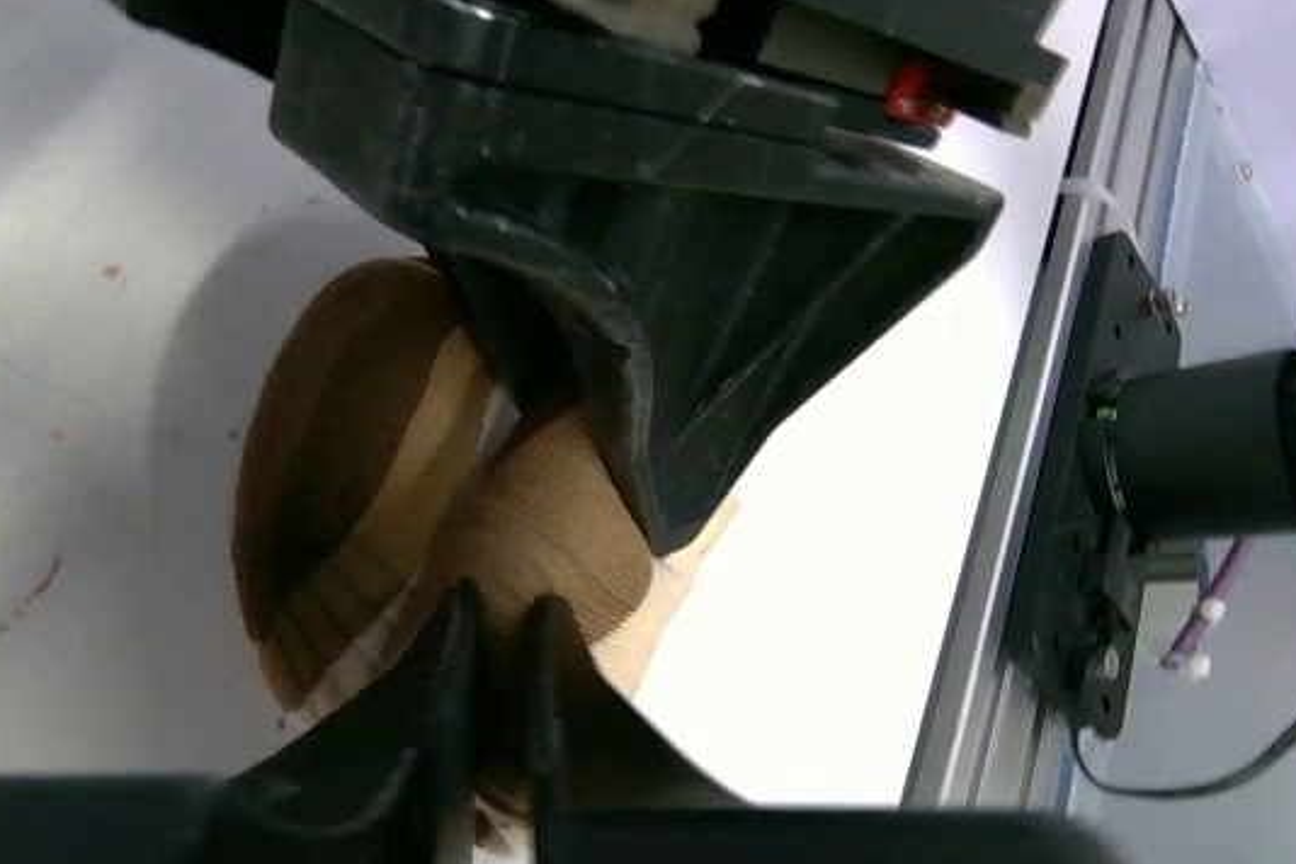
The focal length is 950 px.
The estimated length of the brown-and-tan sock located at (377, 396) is 0.063 metres.
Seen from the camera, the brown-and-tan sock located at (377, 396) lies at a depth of 0.151 metres.
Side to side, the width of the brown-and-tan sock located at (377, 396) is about 0.033 metres.
